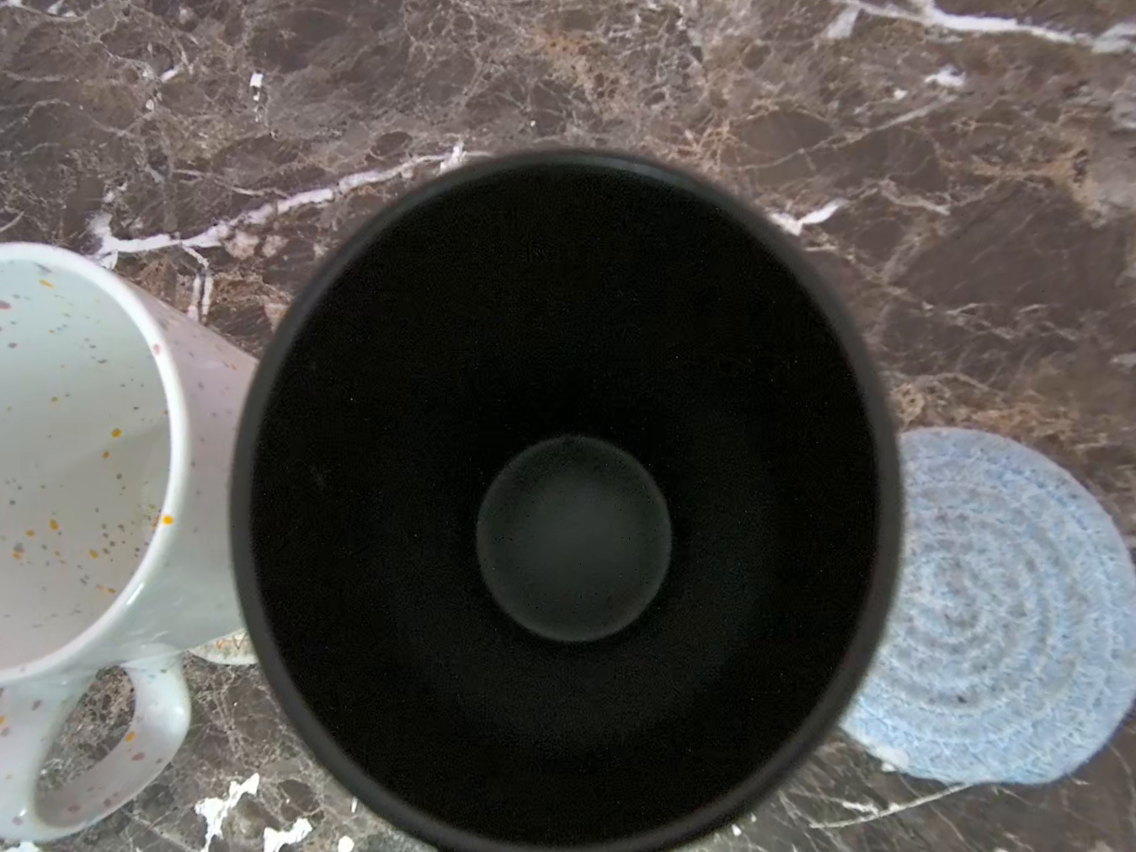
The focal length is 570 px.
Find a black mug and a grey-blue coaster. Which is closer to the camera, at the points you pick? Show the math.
Black mug: at (568, 506), depth: about 15.2 cm
Grey-blue coaster: at (1006, 671), depth: about 17.7 cm
Compare the depths: 15.2 < 17.7
Closer to the camera: black mug
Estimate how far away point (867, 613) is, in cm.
6.9
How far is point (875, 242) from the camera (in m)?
0.20
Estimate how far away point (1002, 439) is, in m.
0.18
